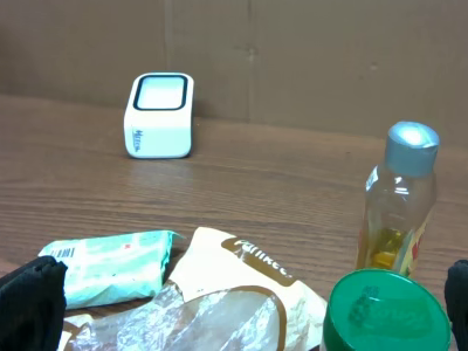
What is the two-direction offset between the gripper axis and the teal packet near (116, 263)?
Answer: The alignment correction needed for the teal packet near (116, 263) in the gripper's own frame is 123 millimeters to the left and 152 millimeters down.
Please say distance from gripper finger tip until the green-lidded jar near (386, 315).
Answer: About 144 millimeters straight-line.
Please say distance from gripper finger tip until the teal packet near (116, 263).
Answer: About 258 millimeters straight-line.
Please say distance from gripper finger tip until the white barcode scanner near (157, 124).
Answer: About 437 millimeters straight-line.
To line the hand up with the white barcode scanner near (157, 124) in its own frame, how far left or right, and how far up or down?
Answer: Move 145 millimeters to the left and 121 millimeters down.
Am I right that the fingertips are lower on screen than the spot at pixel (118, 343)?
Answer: No.
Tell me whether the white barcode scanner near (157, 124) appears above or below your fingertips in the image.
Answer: In the image, the white barcode scanner near (157, 124) is above the fingertips.
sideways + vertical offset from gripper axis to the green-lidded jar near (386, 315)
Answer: Aligning the claw with the green-lidded jar near (386, 315) in the gripper frame takes 66 millimeters to the right and 102 millimeters down.
